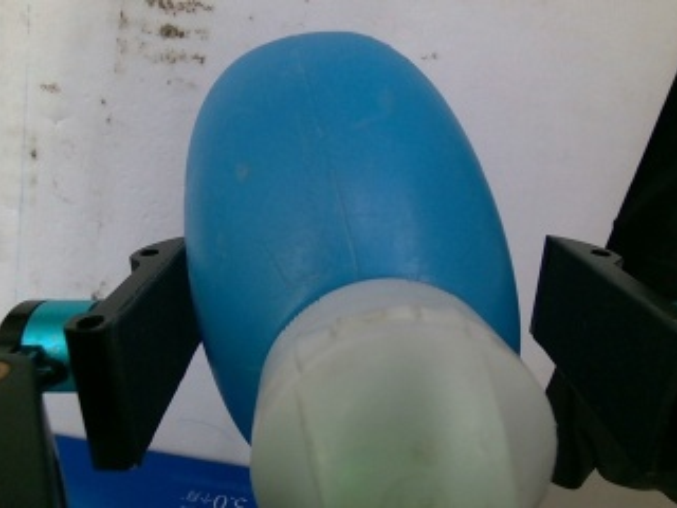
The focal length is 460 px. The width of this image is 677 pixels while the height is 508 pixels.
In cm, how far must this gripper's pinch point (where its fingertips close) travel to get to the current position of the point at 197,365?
16.7

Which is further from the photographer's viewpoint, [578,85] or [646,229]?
[646,229]

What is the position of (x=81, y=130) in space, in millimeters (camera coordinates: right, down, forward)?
(-120, -58, 210)

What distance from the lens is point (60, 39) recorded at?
19.9 centimetres

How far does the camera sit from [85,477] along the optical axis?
23.1 cm

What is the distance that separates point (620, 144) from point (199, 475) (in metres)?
0.285

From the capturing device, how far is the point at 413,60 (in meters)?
0.215

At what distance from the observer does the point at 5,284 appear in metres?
0.227

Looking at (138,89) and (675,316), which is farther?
(138,89)

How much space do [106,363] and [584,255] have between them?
90 millimetres

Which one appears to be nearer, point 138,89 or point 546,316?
point 546,316

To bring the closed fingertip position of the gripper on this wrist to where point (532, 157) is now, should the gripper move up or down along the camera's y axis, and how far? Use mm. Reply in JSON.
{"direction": "up", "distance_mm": 56}

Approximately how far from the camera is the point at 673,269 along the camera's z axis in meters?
0.281

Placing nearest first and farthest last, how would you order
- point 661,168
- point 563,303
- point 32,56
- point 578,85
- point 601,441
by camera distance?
point 563,303, point 32,56, point 578,85, point 661,168, point 601,441

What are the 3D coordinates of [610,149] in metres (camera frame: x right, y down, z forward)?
(0.139, -0.054, 0.236)

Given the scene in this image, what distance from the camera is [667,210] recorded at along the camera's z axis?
0.918ft

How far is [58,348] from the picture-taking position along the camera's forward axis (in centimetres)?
7.4

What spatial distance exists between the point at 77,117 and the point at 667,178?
0.327m

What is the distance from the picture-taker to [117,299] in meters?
0.075

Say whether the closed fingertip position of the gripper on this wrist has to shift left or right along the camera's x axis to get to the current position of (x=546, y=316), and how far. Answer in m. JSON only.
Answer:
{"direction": "right", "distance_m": 0.040}

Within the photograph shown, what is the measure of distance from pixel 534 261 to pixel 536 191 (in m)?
0.038

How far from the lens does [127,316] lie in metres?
0.072

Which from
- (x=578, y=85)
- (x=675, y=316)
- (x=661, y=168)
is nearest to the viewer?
(x=675, y=316)

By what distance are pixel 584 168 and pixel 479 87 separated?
2.80 inches

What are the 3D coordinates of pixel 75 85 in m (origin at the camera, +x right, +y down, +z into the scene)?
(-0.120, -0.076, 0.204)

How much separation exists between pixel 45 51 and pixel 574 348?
0.234 m

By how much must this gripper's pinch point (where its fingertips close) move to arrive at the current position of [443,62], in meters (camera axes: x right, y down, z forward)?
(0.042, -0.098, 0.103)
